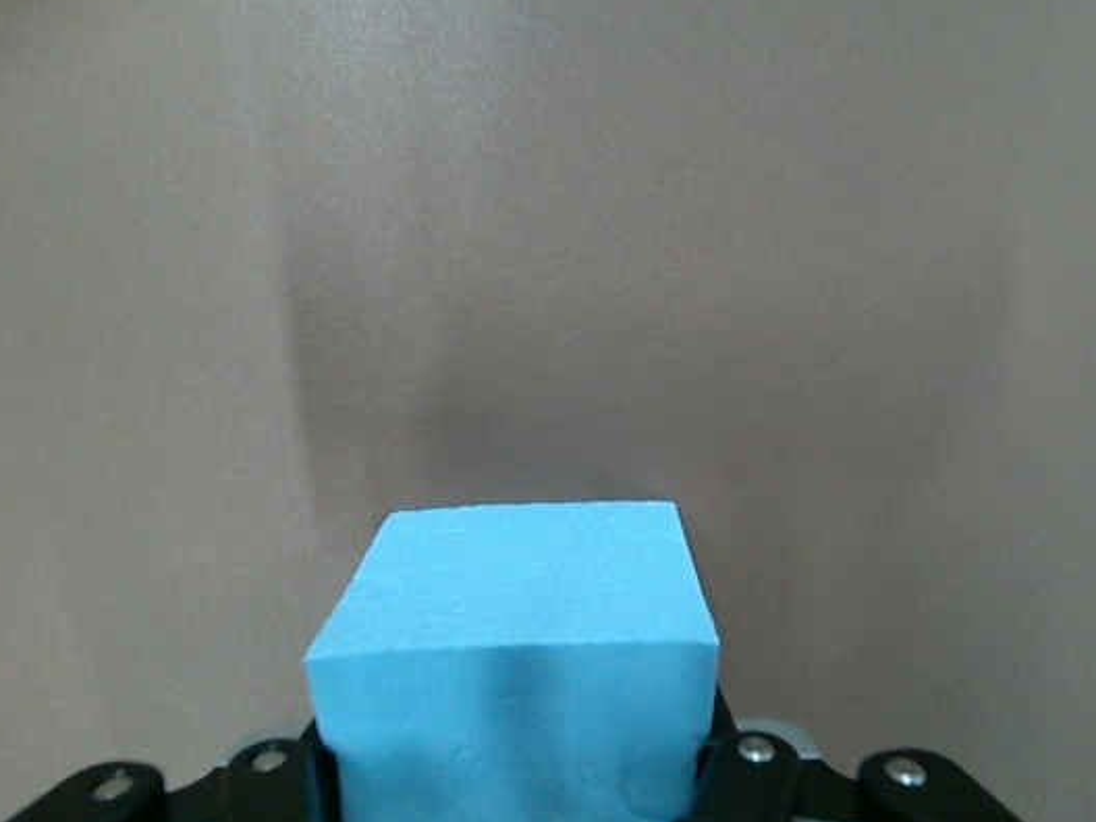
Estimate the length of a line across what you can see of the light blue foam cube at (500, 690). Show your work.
Physical size ~ 5.7 cm
Endpoints: (312, 690), (713, 690)
Apparent size = 713 - 312 = 401 px
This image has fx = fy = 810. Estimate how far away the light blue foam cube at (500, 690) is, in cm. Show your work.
Distance from the camera = focal length * physical size / apparent size = 810 * 5.7 / 401 = 11.5 cm
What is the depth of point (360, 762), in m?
0.11
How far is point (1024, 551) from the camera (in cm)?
17.7
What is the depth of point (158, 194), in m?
0.16
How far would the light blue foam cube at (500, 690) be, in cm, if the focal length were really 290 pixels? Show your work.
Distance from the camera = focal length * physical size / apparent size = 290 * 5.7 / 401 = 4.1 cm
